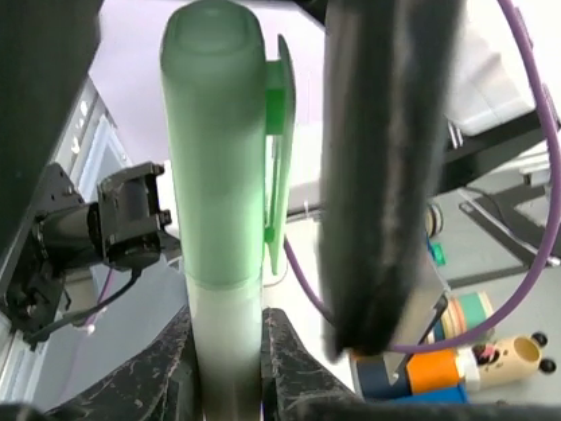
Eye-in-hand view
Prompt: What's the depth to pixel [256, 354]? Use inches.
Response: 4.3 in.

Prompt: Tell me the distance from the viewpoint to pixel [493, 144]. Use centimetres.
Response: 37.5 cm.

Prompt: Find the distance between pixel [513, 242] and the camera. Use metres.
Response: 0.747 m.

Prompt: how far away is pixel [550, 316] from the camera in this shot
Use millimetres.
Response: 3182 mm.

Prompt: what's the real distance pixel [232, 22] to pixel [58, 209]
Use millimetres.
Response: 533 mm.

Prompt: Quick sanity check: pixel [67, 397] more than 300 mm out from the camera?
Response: Yes.

